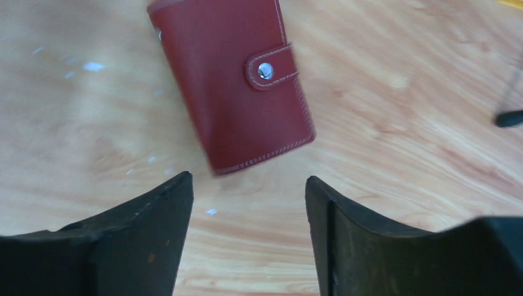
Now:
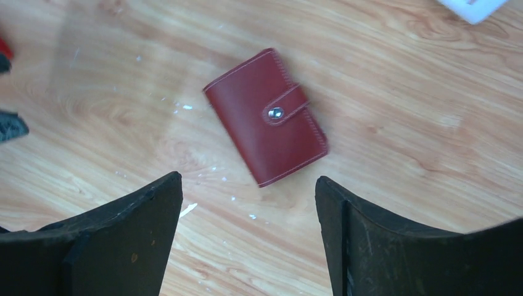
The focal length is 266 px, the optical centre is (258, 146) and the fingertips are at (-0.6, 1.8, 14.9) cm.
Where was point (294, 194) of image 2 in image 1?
[262, 176]
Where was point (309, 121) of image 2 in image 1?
[298, 94]
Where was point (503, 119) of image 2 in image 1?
[434, 80]
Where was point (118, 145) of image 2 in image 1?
out of view
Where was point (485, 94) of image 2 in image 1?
[425, 56]
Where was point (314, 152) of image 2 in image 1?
[301, 135]
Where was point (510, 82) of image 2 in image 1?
[441, 45]
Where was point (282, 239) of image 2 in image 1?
[247, 229]
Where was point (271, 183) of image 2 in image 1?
[242, 169]
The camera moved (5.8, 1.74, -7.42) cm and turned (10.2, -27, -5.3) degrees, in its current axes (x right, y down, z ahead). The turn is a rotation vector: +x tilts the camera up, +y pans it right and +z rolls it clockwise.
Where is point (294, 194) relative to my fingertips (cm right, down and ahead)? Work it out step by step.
Same point in image 1: (262, 176)
Lens distortion: small
Corrected for the turn = (262, 176) rotated by (-10.2, 27, 5.3) degrees = (396, 241)
Disparity in x = 396 - 294 = 102 px
Pixels from centre = 396 - 258 = 138 px
Depth = (focal length * move right - pixels from centre * move ahead) / disparity = (266 * 5.8 - 138 * (-7.42)) / 102 = (1542.8 - (-1023.96)) / 102 = 2566.76 / 102 = 25.2 cm
Right of the camera = (x - centre x) * depth / focal length = (294 - 258) * 25.2 / 266 = 3.4 cm
Down from the camera = (y - centre y) * depth / focal length = (194 - 146) * 25.2 / 266 = 4.5 cm
From the fingertips = (right, down, depth) - fingertips = (3.4, 4.5, 25.2) - (-0.6, 1.8, 14.9) = (4.0, 2.7, 10.3) cm
Would closing now pinch that exact spot? no
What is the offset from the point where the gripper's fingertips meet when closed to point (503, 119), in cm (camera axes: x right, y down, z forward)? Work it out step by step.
Same point in image 1: (434, 80)
Lens distortion: small
Corrected for the turn = (434, 80) rotated by (-10.2, 27, 5.3) degrees = (722, 137)
Disparity in x = 722 - 503 = 219 px
Pixels from centre = 722 - 258 = 464 px
Depth = (focal length * move right - pixels from centre * move ahead) / disparity = (266 * 5.8 - 464 * (-7.42)) / 219 = (1542.8 - (-3442.88)) / 219 = 4985.68 / 219 = 22.8 cm
Right of the camera ≈ 21.3 cm
Down from the camera ≈ -2.4 cm
From the fingertips = (right, down, depth) - fingertips = (21.3, -2.4, 22.8) - (-0.6, 1.8, 14.9) = (21.9, -4.2, 7.9) cm
Would closing now pinch that exact spot? no
